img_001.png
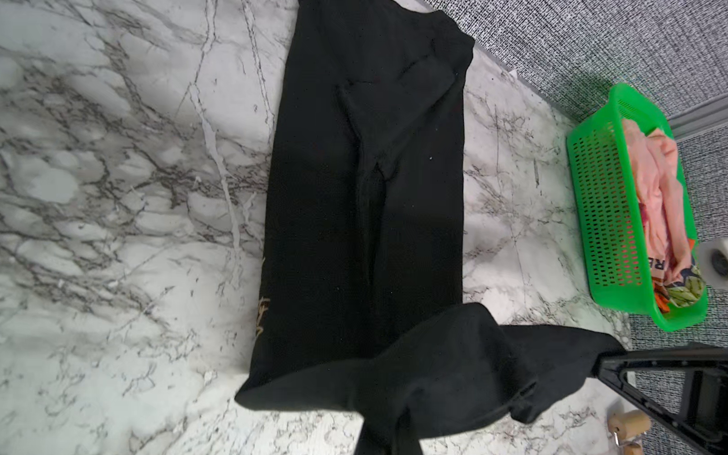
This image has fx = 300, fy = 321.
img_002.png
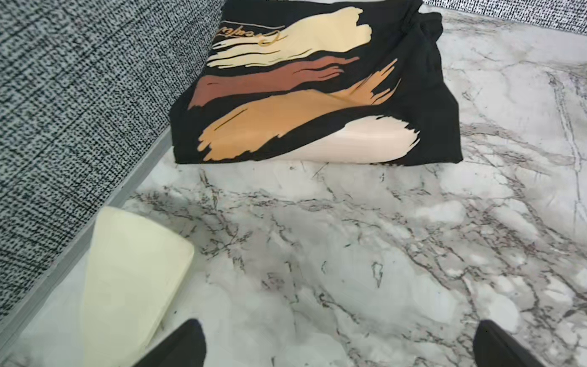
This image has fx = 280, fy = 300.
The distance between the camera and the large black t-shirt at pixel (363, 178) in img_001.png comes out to 30.7 cm.
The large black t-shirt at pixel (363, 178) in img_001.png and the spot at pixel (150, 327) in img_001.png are 20.5 cm apart.
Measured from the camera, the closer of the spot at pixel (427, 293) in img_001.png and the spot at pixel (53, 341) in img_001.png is the spot at pixel (53, 341) in img_001.png.
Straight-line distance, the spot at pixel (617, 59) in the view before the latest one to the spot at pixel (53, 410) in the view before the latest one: 77.2 cm.
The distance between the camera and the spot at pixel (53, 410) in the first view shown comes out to 18.8 cm.
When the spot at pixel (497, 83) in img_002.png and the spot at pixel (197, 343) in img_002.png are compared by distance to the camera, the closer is the spot at pixel (197, 343) in img_002.png.
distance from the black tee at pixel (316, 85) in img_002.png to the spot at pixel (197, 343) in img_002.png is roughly 23.5 cm
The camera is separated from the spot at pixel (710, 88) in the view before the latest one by 51.6 cm.
